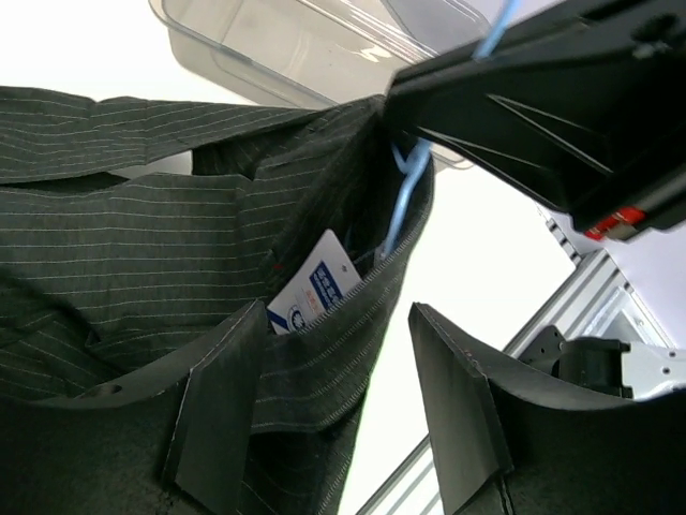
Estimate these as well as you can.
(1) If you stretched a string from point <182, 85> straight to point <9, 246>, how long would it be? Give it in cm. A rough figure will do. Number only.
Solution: 30
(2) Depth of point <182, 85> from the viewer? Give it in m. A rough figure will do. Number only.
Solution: 0.50
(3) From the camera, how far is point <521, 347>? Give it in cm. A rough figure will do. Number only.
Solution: 58
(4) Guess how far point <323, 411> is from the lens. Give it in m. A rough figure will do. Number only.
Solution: 0.15
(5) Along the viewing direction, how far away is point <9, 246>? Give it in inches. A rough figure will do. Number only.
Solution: 12
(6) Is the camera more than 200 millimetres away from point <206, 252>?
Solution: Yes.
